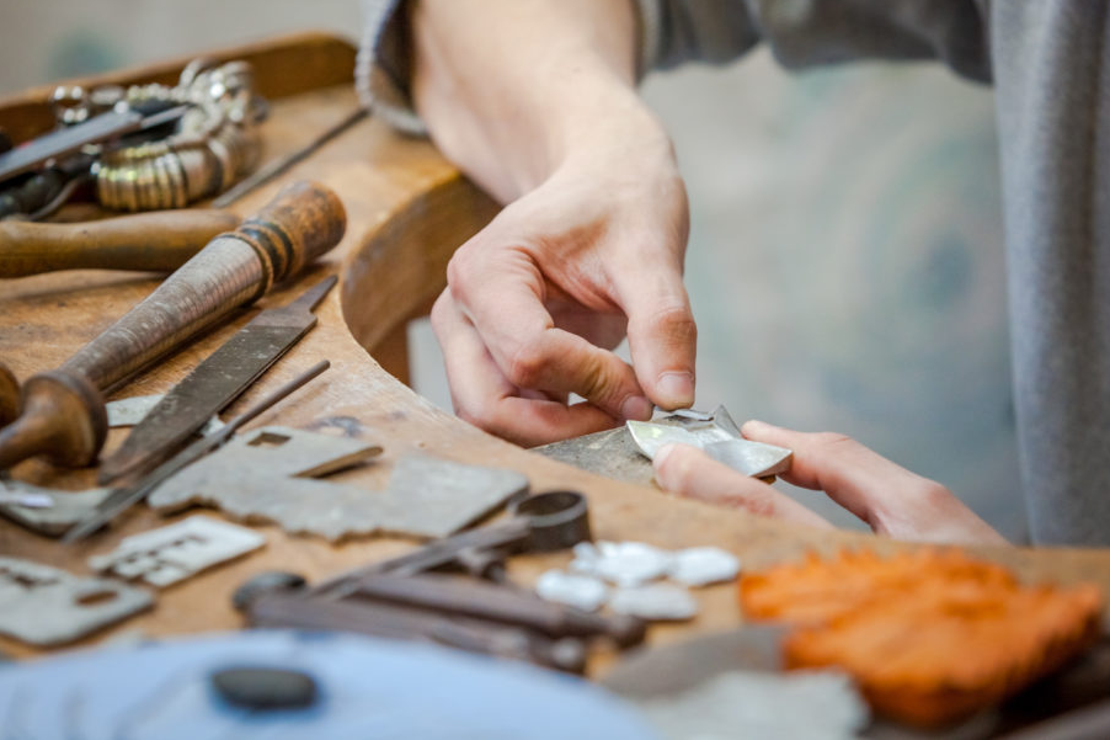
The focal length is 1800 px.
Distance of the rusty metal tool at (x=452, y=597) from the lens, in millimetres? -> 533 millimetres
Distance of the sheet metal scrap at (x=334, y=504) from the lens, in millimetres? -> 601 millimetres
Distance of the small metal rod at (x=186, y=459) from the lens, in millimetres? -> 640 millimetres
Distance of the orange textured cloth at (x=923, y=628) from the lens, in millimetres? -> 498 millimetres
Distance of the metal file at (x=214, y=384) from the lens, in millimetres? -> 702 millimetres
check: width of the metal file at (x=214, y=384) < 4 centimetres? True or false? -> True
